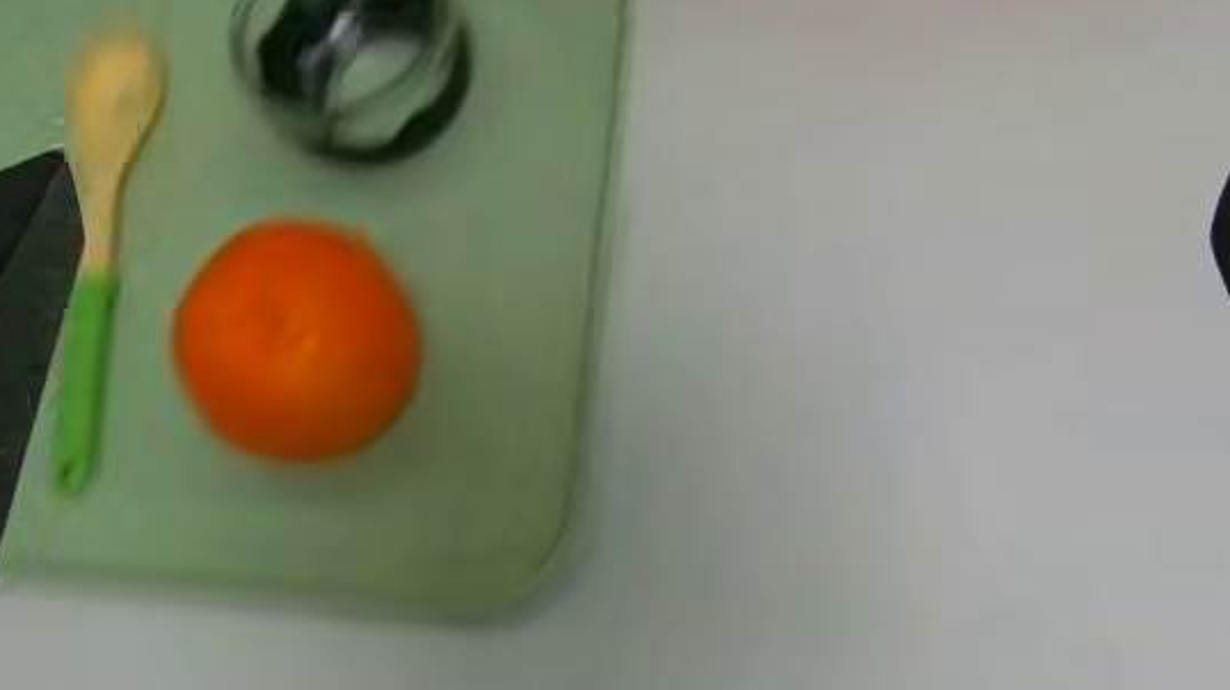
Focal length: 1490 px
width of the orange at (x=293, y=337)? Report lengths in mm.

72 mm

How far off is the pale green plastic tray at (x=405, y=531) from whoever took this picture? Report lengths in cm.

45.9 cm

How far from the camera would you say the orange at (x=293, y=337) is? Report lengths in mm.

420 mm

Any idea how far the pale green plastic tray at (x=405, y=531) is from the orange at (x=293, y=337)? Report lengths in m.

0.079 m

